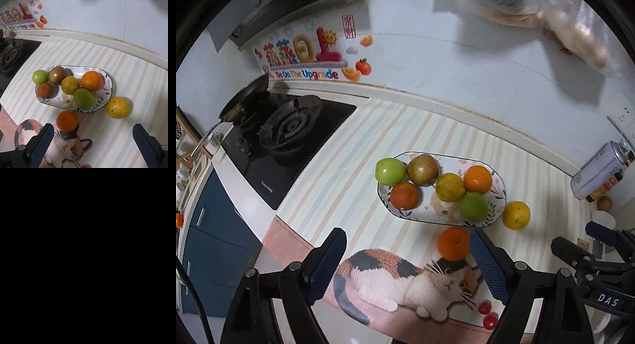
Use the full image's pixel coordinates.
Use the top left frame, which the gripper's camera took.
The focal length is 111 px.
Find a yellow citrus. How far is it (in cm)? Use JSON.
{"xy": [118, 107], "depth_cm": 27.6}
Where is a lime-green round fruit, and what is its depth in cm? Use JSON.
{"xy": [83, 98], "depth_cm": 30.3}
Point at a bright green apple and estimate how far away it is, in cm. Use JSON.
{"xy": [40, 77], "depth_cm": 34.5}
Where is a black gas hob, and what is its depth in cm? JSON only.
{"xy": [9, 59], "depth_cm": 52.2}
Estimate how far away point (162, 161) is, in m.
0.054
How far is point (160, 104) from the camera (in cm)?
31.5
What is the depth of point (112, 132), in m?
0.305
